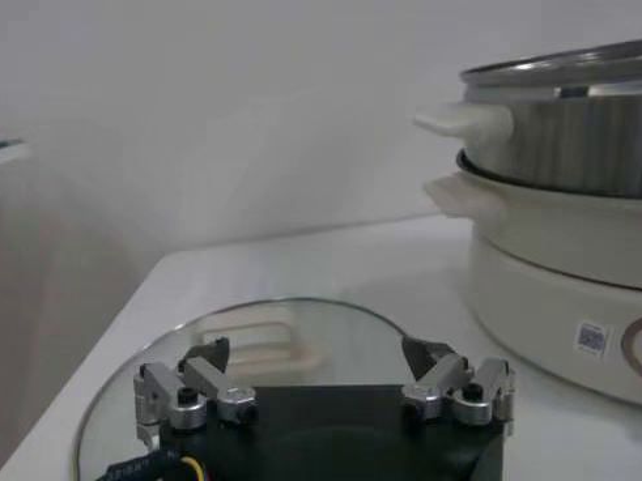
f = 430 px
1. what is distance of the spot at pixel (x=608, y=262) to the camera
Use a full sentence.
Along the camera's viewing axis, the spot at pixel (x=608, y=262) is 0.269 m out.
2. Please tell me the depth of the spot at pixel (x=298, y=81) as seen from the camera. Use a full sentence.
Along the camera's viewing axis, the spot at pixel (x=298, y=81) is 0.616 m out.
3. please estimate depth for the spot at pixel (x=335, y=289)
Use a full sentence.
The distance from the camera to the spot at pixel (x=335, y=289) is 0.504 m.
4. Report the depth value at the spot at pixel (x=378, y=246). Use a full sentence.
The depth of the spot at pixel (x=378, y=246) is 0.605 m.
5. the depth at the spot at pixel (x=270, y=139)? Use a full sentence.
The camera is separated from the spot at pixel (x=270, y=139) by 0.643 m.
